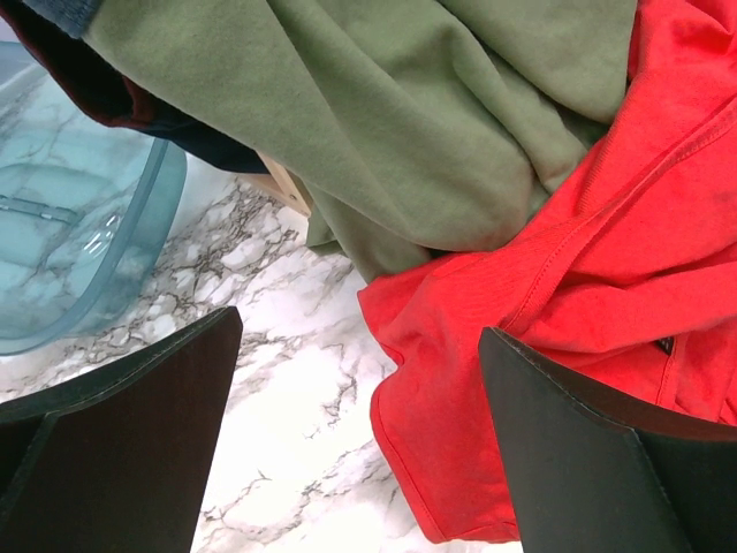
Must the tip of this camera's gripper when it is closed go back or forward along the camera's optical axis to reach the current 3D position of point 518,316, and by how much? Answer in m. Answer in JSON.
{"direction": "forward", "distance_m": 0.052}

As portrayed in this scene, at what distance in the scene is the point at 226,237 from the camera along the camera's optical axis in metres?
0.39

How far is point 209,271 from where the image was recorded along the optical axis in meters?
0.38

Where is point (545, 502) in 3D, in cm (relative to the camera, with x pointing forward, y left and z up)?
(9.1, -3.5, -4.5)

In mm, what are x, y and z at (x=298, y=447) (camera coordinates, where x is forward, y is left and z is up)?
(327, 53, -120)

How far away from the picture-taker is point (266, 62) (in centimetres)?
14.3

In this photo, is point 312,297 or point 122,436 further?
point 312,297

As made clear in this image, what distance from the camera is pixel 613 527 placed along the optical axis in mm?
67

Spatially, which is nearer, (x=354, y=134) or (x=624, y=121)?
(x=354, y=134)

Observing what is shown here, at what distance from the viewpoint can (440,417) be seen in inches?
8.78

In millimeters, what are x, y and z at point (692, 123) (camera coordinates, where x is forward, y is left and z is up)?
(223, -161, 79)

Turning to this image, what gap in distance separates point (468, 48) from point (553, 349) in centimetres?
14.4

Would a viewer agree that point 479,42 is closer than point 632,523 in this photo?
No

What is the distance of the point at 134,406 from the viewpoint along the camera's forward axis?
3.53 inches

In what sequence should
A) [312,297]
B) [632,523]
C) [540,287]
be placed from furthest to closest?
[312,297]
[540,287]
[632,523]

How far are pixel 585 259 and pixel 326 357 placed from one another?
19.7cm

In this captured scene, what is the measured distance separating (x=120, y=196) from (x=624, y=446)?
466 mm

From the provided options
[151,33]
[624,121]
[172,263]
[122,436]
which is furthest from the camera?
[172,263]

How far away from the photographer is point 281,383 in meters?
0.34

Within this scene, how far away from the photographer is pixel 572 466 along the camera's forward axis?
0.255 feet

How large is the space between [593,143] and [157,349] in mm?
254

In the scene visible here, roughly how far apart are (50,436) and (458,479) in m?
0.21

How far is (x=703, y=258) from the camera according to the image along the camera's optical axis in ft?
0.77

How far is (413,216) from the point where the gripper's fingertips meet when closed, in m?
0.08

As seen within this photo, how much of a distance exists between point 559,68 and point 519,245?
0.309 ft

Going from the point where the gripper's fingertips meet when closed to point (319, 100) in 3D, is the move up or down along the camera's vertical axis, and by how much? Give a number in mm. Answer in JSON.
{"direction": "up", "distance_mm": 82}

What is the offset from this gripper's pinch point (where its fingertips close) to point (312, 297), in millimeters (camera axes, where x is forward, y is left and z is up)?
(211, 41, 6)
